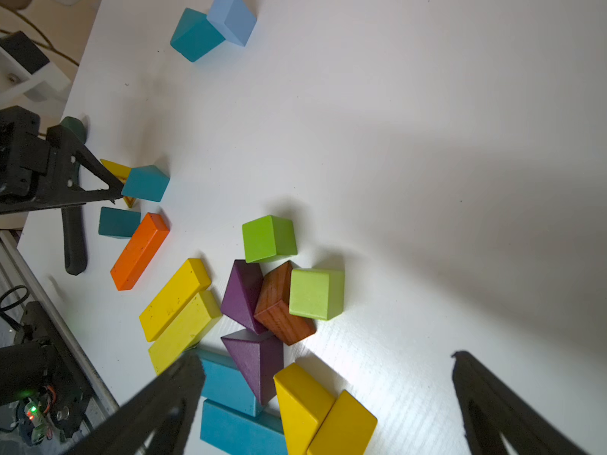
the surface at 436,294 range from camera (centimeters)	16.4
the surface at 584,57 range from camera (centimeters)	14.1
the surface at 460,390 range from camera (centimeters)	9.1
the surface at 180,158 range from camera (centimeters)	29.3
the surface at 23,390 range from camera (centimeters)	33.8
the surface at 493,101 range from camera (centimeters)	16.0
